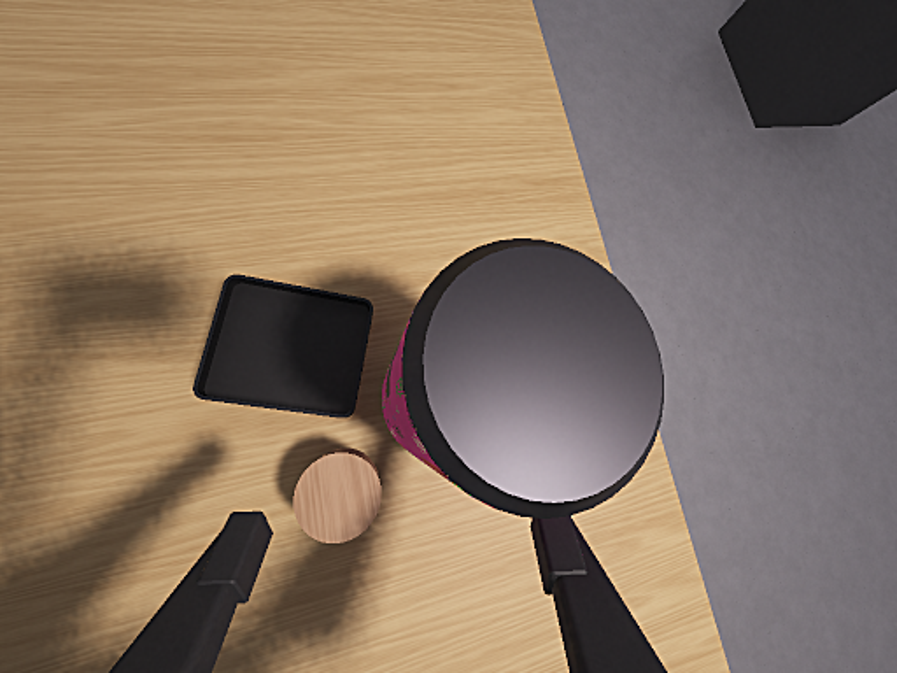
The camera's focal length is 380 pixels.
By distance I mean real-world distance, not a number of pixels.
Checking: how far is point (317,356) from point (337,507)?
7.4 centimeters
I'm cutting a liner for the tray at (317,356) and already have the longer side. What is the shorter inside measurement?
5.8 centimeters
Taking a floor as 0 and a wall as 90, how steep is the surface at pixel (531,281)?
0 deg
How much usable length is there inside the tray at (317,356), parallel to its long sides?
6.8 centimeters
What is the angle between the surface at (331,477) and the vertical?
90 deg
